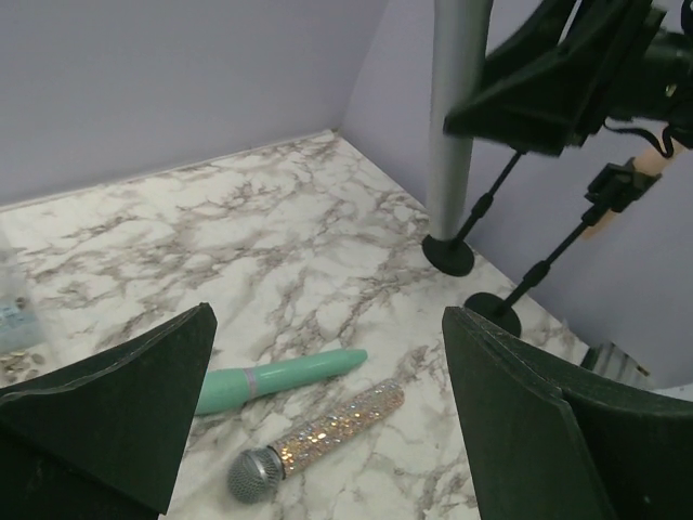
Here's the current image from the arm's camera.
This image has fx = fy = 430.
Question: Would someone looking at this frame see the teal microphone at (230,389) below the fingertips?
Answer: Yes.

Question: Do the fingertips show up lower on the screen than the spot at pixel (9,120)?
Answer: Yes.

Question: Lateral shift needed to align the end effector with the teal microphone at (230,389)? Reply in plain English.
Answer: Estimate: 123 millimeters to the left.

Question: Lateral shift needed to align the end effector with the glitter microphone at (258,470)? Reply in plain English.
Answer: Estimate: 81 millimeters to the left.

